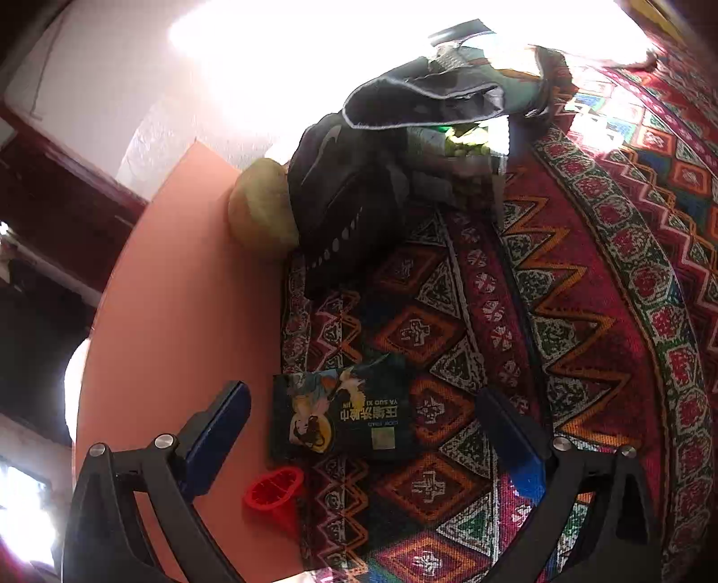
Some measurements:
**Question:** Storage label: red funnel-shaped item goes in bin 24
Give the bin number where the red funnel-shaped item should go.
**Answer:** Bin 24

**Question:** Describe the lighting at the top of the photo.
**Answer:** Very bright and overexposed

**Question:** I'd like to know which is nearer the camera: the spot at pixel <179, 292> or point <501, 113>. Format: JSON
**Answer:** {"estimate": "point <501, 113>"}

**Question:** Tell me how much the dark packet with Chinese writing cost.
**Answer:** Can't tell from the photo

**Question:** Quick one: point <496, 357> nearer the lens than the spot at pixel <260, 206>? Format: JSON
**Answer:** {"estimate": true}

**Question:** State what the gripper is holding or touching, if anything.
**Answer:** The gripper's jaws are open and don't appear to be holding anything.

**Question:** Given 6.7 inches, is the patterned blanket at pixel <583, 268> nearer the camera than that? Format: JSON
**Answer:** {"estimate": true}

